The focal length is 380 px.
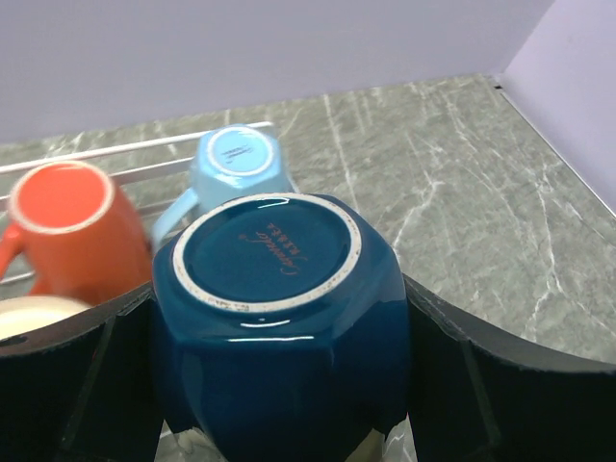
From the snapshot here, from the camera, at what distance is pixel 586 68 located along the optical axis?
1.928 ft

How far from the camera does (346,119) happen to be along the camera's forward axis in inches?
21.29

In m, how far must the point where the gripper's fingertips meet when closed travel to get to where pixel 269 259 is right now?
0.044

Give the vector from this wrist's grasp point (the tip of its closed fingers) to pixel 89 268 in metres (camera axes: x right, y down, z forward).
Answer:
(-0.137, 0.005, 0.096)

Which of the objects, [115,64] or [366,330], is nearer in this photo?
[366,330]

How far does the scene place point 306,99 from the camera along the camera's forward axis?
21.54 inches

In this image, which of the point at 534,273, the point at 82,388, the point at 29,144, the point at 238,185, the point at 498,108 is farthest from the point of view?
the point at 498,108

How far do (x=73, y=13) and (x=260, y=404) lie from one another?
0.402m

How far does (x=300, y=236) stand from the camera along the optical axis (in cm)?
11.4

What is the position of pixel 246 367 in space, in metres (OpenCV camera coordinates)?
(-0.014, 0.032, 0.089)

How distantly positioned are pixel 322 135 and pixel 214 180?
0.289 m

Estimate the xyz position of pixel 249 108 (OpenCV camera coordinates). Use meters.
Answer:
(-0.078, -0.171, 0.515)

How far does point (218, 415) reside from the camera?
0.092 m

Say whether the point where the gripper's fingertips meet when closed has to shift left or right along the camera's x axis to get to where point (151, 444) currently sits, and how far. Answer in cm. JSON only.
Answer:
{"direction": "left", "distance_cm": 4.1}

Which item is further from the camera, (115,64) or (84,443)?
(115,64)

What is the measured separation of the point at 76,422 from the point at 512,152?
2.116 ft

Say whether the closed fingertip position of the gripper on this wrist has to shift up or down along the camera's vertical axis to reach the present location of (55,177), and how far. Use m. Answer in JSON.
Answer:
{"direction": "up", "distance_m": 0.053}

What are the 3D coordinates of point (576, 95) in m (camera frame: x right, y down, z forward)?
(0.442, -0.226, 0.611)

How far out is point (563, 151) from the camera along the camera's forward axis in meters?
0.640

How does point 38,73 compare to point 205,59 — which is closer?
point 38,73

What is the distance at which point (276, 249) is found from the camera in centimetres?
11.0

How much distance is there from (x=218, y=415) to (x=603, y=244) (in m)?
0.607

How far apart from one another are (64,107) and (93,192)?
243 mm

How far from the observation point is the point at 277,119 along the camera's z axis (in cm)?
51.3

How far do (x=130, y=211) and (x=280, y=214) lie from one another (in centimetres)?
18.6

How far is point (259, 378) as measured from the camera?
0.090m

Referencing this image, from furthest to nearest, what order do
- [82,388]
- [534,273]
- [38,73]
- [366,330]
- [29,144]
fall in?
[534,273], [29,144], [38,73], [366,330], [82,388]
